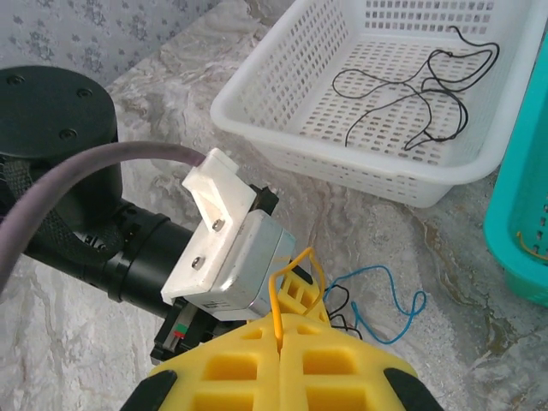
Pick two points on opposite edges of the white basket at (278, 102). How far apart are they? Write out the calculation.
Physical span ≈ 26.7 cm
Edges: (213, 103), (520, 103)
Span in pixels = 520 − 213 = 307 px
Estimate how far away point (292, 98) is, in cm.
42.8
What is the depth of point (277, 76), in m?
0.40
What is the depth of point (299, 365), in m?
0.07
